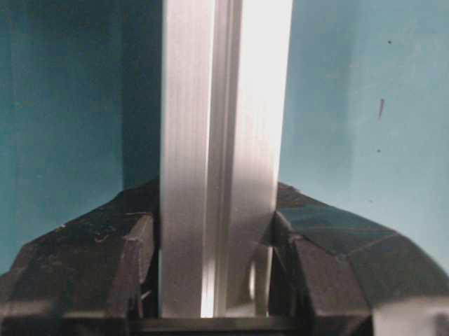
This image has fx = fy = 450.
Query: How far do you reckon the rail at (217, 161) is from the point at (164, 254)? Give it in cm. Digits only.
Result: 2.8
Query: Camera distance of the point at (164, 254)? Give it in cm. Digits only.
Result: 11.4
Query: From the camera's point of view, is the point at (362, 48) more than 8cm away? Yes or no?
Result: Yes.
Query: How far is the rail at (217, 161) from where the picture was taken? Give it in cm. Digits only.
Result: 11.6
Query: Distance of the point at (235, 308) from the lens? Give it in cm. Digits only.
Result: 11.8
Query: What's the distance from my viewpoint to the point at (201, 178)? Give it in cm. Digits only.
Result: 11.2
